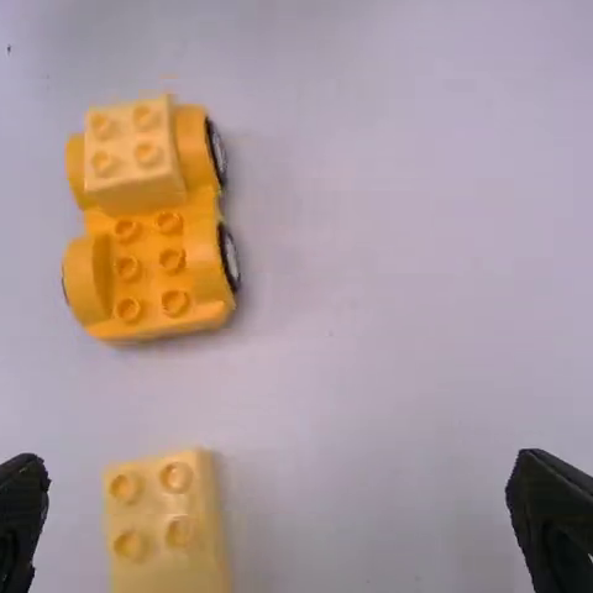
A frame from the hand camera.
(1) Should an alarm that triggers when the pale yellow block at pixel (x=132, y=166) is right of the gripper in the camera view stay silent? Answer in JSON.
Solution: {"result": "yes"}
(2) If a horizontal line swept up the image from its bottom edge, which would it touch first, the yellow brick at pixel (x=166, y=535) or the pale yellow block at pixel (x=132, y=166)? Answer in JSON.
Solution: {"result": "the yellow brick"}
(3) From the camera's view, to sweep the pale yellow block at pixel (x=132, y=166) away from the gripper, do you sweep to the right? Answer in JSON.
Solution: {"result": "no"}
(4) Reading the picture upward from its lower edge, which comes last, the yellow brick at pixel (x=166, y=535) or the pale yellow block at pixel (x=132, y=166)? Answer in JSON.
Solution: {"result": "the pale yellow block"}
